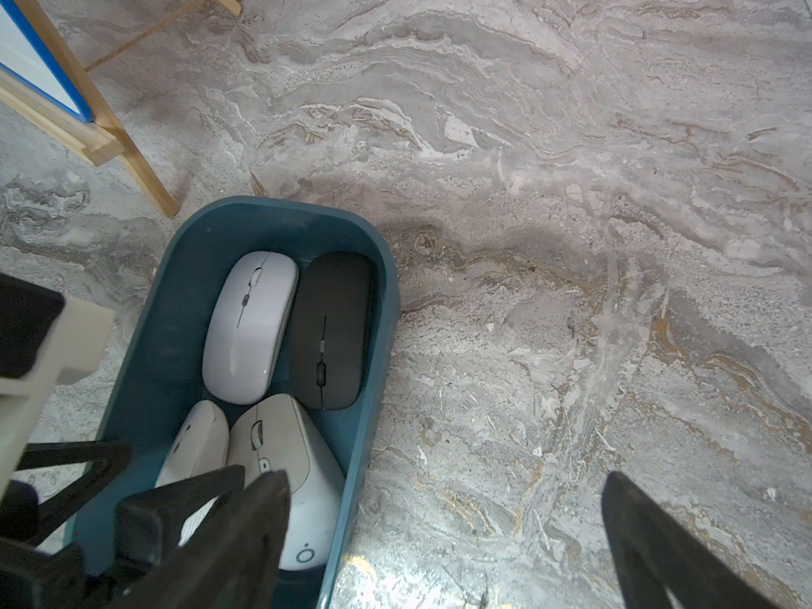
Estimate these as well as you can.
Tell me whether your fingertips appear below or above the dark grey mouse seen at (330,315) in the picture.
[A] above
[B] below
[B] below

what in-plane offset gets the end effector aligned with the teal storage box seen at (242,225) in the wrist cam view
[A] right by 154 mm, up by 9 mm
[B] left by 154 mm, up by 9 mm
[B] left by 154 mm, up by 9 mm

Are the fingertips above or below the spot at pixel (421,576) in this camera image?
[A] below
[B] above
[B] above

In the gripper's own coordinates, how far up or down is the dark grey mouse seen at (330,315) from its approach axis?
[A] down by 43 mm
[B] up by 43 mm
[A] down by 43 mm

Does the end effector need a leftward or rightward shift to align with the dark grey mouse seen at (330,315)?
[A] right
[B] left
[B] left

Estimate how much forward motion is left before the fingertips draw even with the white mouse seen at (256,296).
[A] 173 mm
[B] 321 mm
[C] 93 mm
[A] 173 mm

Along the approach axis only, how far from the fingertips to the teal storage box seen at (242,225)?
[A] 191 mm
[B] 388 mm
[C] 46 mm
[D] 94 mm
[A] 191 mm

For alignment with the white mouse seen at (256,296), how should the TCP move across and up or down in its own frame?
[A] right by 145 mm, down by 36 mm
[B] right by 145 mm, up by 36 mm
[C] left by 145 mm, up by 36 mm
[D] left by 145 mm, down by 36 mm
[D] left by 145 mm, down by 36 mm

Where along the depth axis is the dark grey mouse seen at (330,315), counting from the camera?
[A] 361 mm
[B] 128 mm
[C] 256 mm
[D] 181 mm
[C] 256 mm

